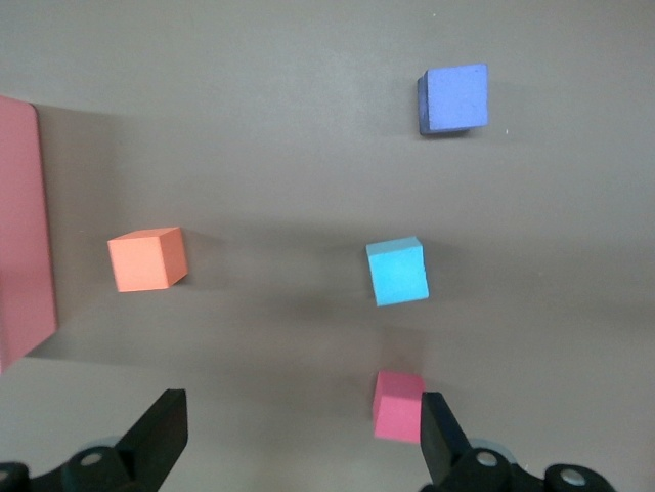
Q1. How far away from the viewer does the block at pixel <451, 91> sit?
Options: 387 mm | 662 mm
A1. 387 mm

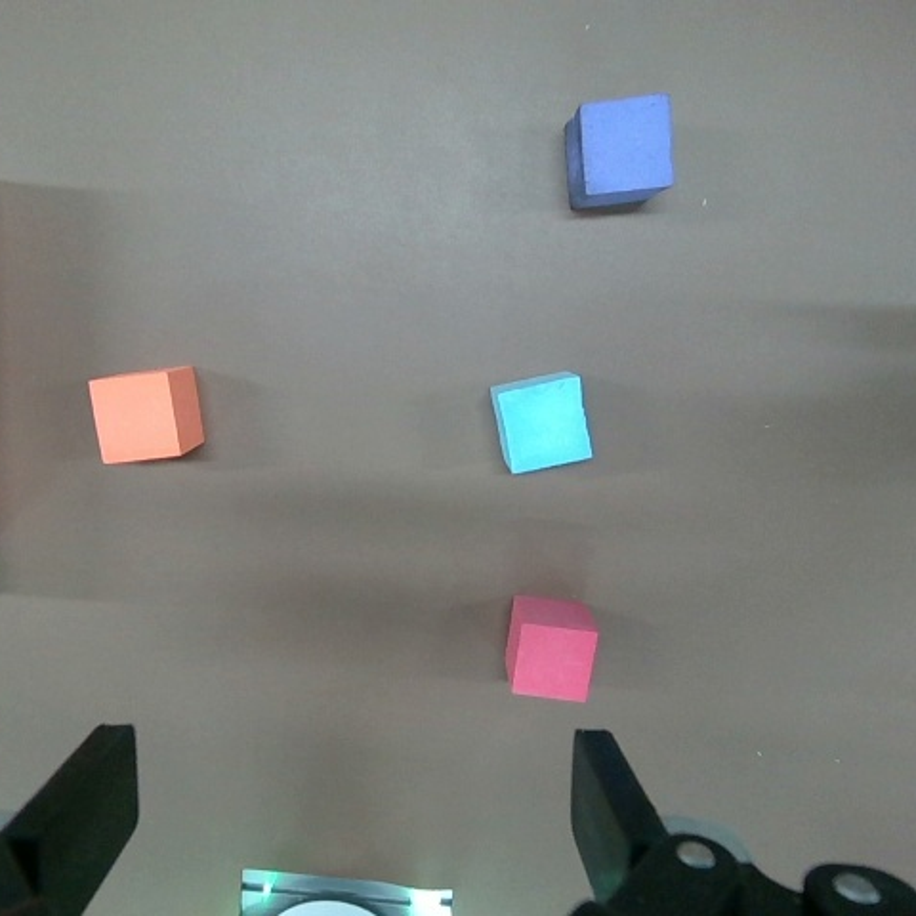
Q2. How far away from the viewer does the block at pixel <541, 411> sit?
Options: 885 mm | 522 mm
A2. 522 mm

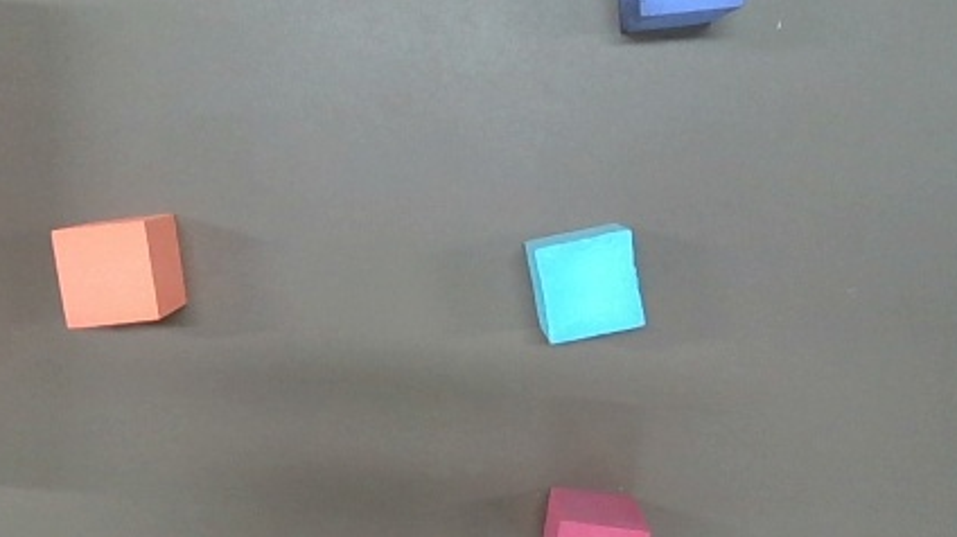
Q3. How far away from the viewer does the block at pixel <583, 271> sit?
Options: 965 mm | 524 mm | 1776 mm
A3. 524 mm

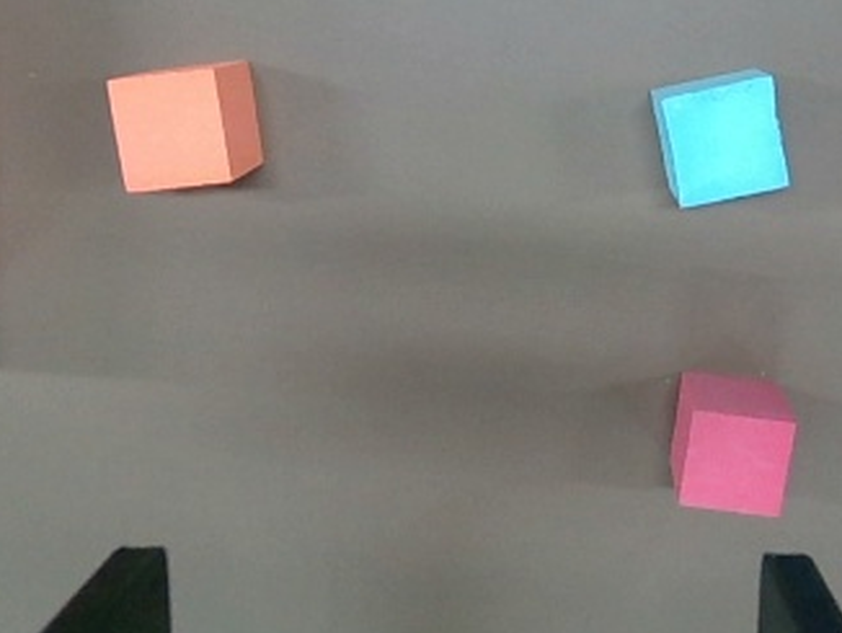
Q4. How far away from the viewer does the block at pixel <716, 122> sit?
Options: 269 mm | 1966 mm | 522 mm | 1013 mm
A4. 522 mm

